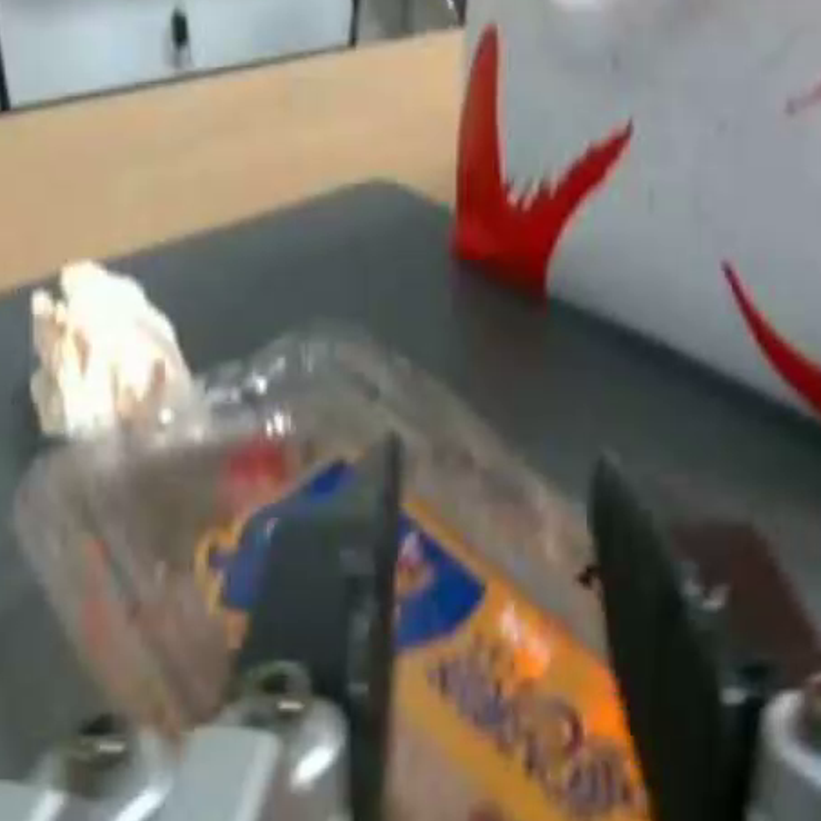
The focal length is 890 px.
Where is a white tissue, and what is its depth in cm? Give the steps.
Position in the image: (109, 356)
Opposite edges: (36, 360), (172, 327)
Size in the image = √((172 − 36)² + (360 − 327)²) = 140 px
True size ≈ 4.2 cm
Depth = focal length × true size / size in the image = 890 × 4.2 / 140 = 26.7 cm
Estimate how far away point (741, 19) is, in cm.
24.1
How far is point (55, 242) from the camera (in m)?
0.430
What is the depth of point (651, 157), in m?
0.288
